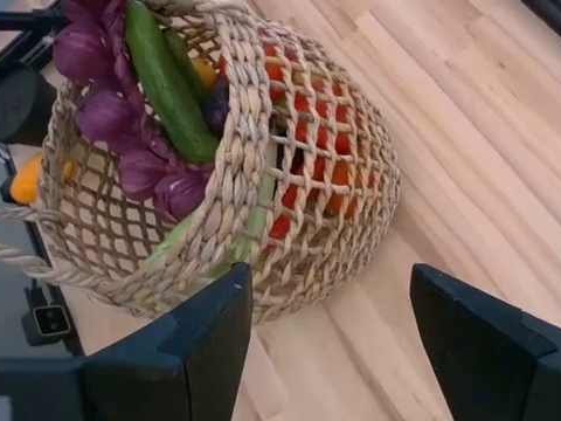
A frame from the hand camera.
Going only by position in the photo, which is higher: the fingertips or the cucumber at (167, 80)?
the cucumber at (167, 80)
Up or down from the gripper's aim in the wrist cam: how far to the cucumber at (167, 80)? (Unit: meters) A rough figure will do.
0.05 m up
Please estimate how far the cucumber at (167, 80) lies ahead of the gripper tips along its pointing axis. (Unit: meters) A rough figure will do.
0.27 m
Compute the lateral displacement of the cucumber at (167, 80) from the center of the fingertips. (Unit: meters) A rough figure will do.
0.13 m to the left
